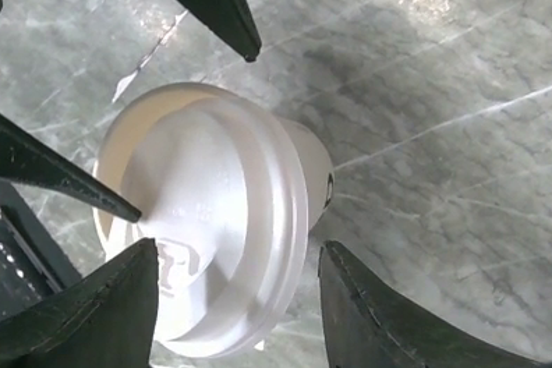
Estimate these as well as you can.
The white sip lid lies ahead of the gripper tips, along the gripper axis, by 1.2 inches.
